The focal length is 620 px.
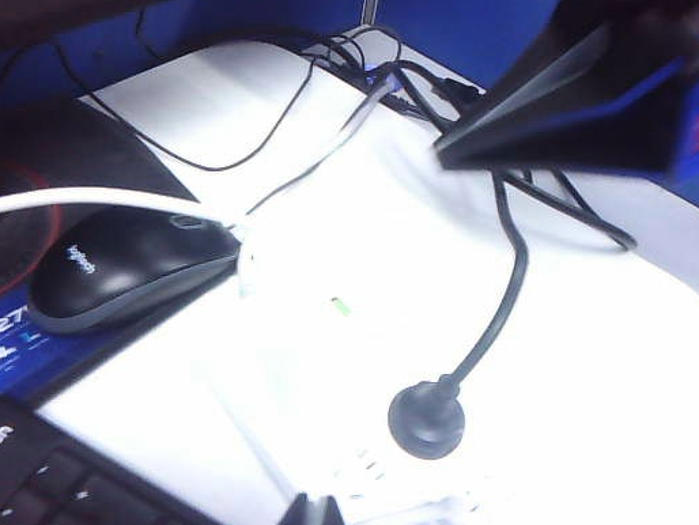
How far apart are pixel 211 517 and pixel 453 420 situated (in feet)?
0.395

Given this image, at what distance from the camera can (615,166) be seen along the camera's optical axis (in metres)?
0.192

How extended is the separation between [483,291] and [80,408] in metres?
0.240

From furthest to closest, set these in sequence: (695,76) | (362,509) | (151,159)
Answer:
(151,159)
(362,509)
(695,76)

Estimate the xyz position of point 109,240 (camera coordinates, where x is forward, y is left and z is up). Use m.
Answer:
(0.327, 0.124, 0.012)

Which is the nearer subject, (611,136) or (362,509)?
(611,136)

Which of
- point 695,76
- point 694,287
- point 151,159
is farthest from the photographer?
point 694,287

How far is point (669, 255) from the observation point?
1.750 ft

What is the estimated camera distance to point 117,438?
0.979 feet

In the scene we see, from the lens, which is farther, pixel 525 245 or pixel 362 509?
pixel 525 245

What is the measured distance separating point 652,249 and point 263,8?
416mm

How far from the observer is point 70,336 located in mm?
320

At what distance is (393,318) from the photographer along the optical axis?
1.206ft

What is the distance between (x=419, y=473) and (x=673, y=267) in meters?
0.349

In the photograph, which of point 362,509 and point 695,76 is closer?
point 695,76

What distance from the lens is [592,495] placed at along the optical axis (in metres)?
0.313

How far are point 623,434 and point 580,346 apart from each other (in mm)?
59

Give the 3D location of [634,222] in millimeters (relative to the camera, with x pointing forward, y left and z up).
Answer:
(559, -262, 37)

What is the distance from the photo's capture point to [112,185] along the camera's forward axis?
397 millimetres

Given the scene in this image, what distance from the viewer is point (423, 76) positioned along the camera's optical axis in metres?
0.657

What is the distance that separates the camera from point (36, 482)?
256 mm

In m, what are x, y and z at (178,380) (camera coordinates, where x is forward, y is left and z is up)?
(0.323, 0.088, -0.060)

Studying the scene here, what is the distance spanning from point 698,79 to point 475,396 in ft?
0.694
